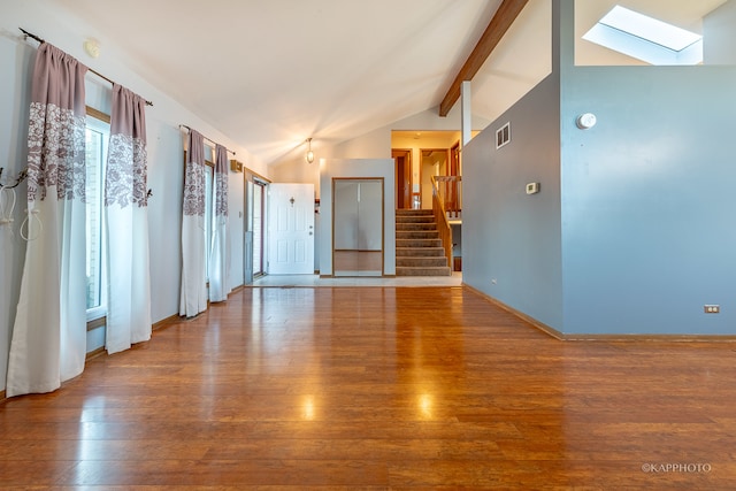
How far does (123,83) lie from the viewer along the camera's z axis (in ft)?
9.85

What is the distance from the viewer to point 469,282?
19.7 feet

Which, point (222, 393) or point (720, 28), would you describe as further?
point (720, 28)

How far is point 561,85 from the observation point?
317 cm

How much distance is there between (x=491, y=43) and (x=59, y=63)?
5287 millimetres

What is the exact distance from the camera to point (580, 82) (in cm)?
316

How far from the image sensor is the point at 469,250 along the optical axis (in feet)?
19.9

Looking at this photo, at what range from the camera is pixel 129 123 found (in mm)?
2955

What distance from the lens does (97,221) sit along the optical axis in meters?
2.95

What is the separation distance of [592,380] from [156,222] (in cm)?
419

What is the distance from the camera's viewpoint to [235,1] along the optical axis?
278 cm

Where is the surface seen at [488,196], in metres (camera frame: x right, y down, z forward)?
(1.84, -0.76, 5.05)

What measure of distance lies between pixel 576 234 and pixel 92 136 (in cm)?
453

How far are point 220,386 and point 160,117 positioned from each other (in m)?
2.98

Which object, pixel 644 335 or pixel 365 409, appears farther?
pixel 644 335

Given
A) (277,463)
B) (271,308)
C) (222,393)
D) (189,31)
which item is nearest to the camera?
(277,463)

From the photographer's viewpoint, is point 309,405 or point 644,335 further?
point 644,335

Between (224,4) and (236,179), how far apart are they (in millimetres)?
3292

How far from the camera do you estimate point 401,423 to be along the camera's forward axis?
1.77 meters

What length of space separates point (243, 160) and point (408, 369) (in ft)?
16.7

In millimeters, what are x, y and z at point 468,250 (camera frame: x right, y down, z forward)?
(1865, 85, 6121)

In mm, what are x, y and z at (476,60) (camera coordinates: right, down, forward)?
(1878, -3200, 5707)

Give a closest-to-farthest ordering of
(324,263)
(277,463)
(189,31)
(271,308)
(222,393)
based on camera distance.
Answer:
(277,463) < (222,393) < (189,31) < (271,308) < (324,263)
